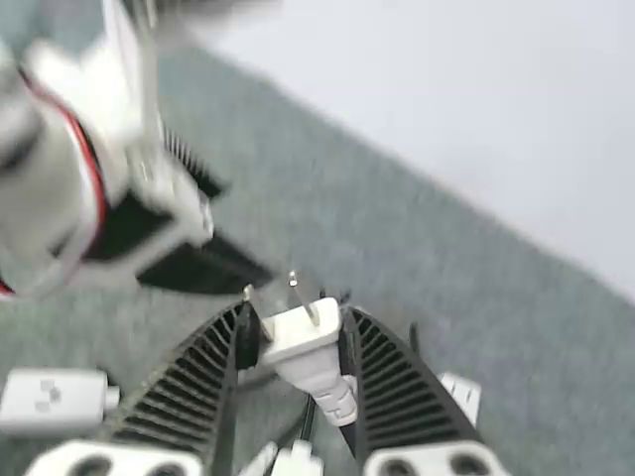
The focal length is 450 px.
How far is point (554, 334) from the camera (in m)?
0.403
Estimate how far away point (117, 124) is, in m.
0.118
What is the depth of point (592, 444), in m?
0.342
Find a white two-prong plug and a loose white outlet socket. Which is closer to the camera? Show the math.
White two-prong plug: pixel (303, 347), depth ≈ 11.5 cm
Loose white outlet socket: pixel (55, 398), depth ≈ 24.4 cm
Comparison: 11.5 < 24.4
Closer to the camera: white two-prong plug
